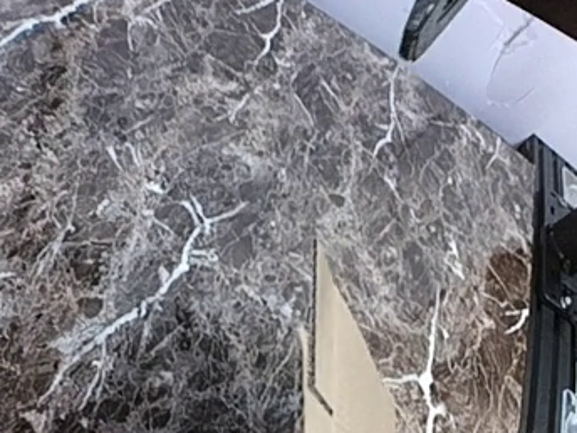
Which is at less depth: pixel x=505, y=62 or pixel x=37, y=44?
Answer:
Pixel x=37, y=44, by the look of it.
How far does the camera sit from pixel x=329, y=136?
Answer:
The depth is 56.7 cm.
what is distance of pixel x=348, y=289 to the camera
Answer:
That's 46.8 cm.
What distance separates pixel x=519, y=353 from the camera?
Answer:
Looks like 52.3 cm.
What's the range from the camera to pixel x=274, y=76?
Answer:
Close to 58.2 cm.
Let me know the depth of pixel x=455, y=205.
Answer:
60.4 cm or so.
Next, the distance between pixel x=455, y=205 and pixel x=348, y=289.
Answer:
Just about 20.3 cm.
